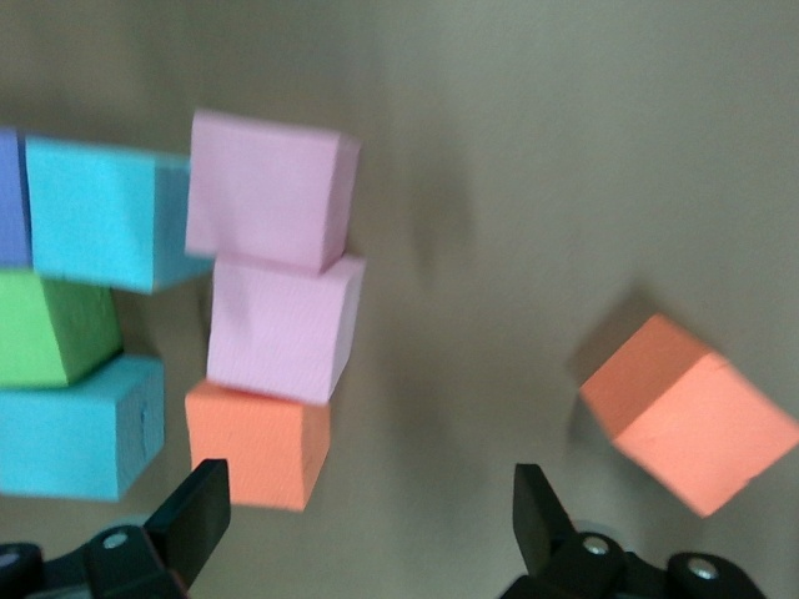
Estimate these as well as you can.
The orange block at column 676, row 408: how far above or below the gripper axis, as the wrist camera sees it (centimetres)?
up: 1.0
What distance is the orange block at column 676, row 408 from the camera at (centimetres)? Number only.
21.8
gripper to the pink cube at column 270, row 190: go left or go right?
left
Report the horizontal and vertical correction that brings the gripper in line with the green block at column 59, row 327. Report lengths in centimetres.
left: 16.0 / up: 4.5
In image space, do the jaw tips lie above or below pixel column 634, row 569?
Above.
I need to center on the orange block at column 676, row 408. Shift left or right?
right
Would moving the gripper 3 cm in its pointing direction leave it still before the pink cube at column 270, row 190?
Yes.
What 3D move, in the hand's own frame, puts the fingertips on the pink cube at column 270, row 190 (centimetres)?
left: 4.7 / up: 10.7 / forward: 5.4
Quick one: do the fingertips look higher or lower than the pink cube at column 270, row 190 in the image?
Lower.
